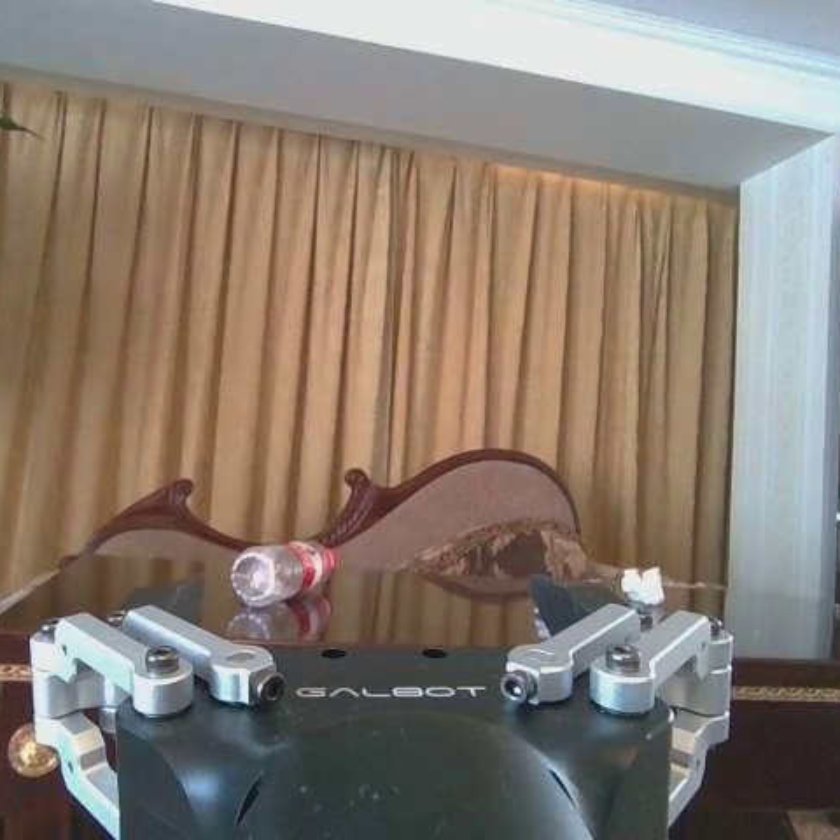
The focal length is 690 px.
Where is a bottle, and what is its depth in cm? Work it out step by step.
Position in the image: (270, 573)
Endpoints: (280, 545), (287, 597)
Span in the image = sqrt((287 - 280)**2 + (597 - 545)**2) = 52 px
Actual span ~ 5.6 cm
Depth = focal length * actual span / span in the image = 690 * 5.6 / 52 = 74.3 cm
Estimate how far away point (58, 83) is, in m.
2.621
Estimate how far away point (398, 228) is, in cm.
292.5
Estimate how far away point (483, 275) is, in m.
2.980
